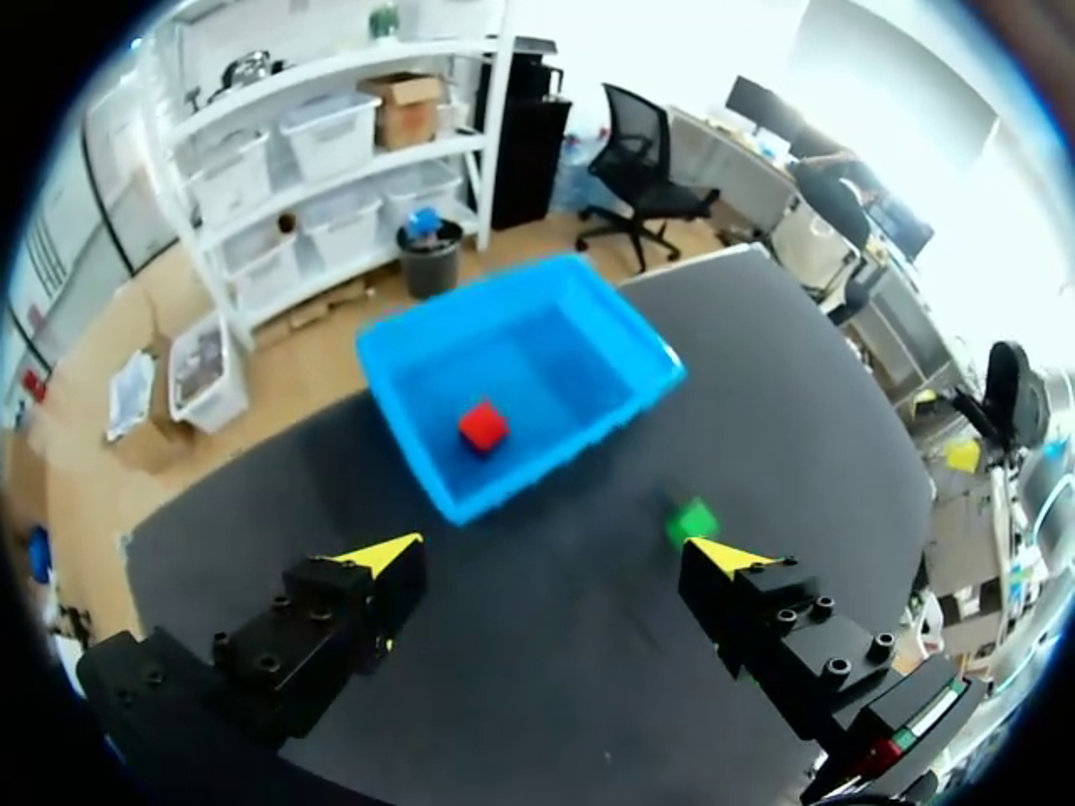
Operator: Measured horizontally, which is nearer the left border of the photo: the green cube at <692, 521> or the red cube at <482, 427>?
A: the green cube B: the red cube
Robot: B
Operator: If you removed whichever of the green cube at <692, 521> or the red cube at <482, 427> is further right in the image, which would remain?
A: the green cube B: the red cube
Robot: B
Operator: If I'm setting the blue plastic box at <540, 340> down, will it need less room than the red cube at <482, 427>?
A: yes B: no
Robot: B
